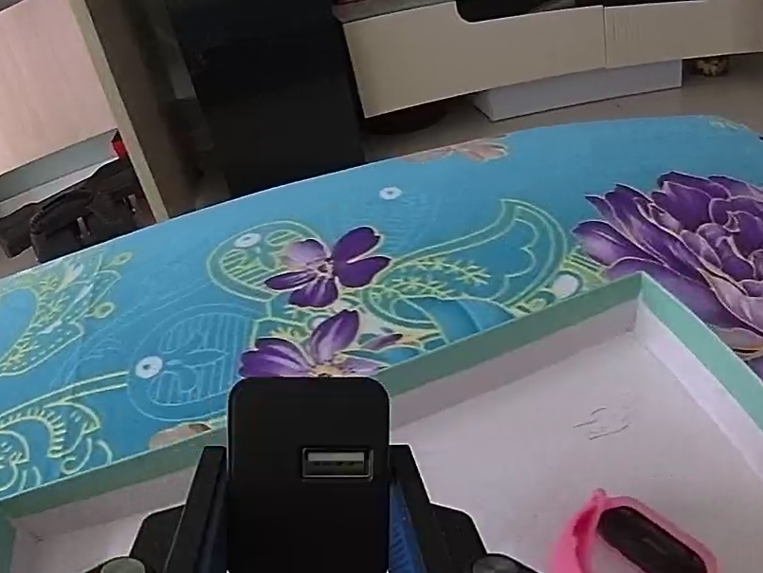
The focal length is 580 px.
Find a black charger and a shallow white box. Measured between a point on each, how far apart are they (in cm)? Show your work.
Black charger: pixel (310, 459), depth: about 10.2 cm
Shallow white box: pixel (615, 391), depth: about 20.9 cm
Offset in the image plane: about 12.6 cm
Depth offset = 20.9 - 10.2 = 10.7 cm
Distance = sqrt(offset in the image plane^2 + depth offset^2) = sqrt(12.6^2 + 10.7^2) = 16.5 cm
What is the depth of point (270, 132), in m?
1.225
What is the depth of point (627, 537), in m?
0.148
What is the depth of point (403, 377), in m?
0.216
